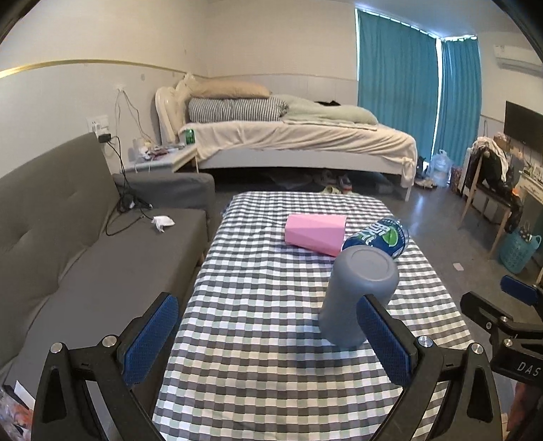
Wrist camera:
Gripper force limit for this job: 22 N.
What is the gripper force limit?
The gripper force limit is 22 N.

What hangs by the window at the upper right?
Teal curtains hang by the window.

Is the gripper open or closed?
It is open.

Is the spot at pixel x=203, y=189 set back farther from the camera than the checked tablecloth at x=275, y=345? True or false?
True

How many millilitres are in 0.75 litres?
750 millilitres.

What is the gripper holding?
Nothing.

